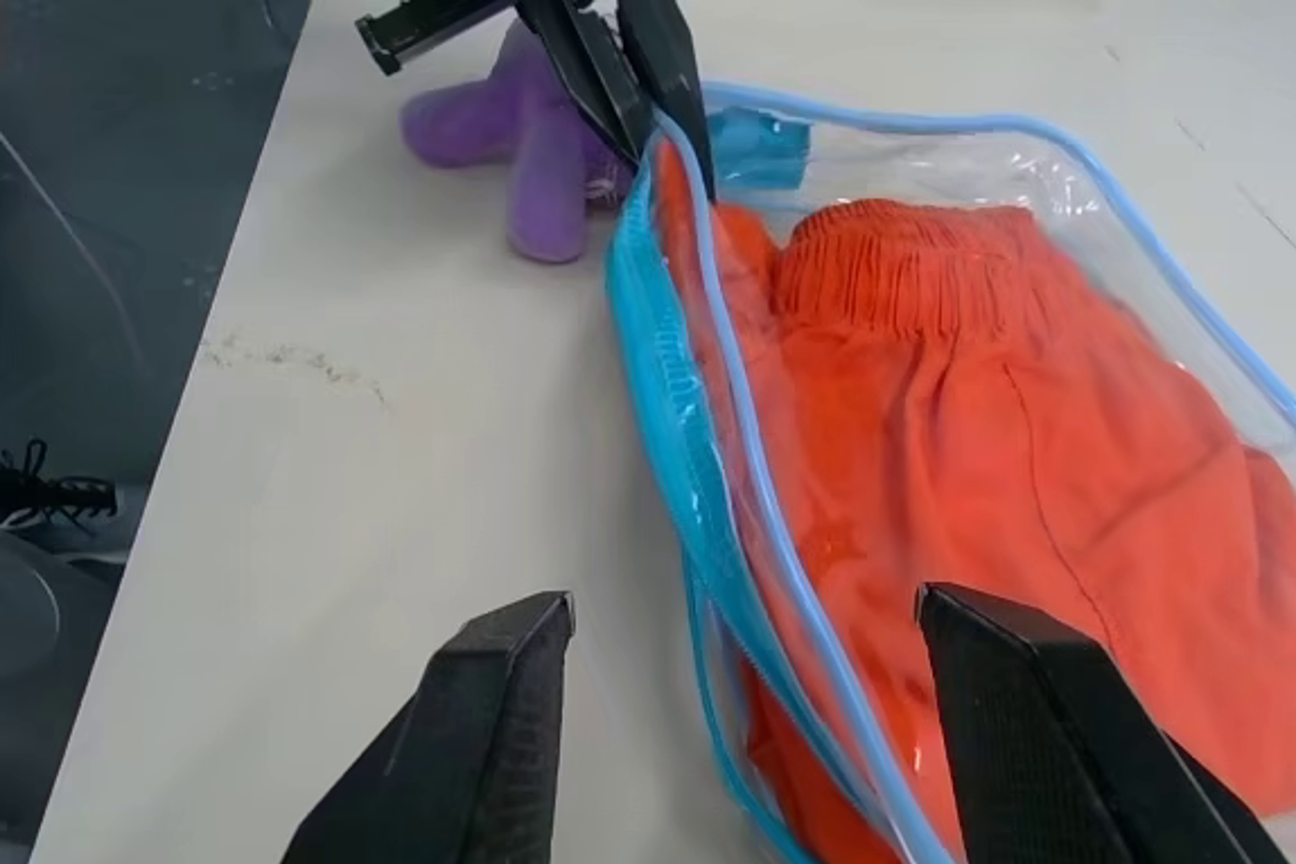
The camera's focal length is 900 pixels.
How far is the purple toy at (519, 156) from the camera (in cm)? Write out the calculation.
Real size ≈ 6.5 cm
Opposite edges: (467, 85), (584, 245)
Apparent size = √((584 - 467)² + (245 - 85)²) = 198 px
Distance from the camera = focal length · real size / apparent size = 900 · 6.5 / 198 = 29.5 cm
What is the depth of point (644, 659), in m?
0.205
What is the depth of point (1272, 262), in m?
0.363
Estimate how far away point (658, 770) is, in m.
0.187
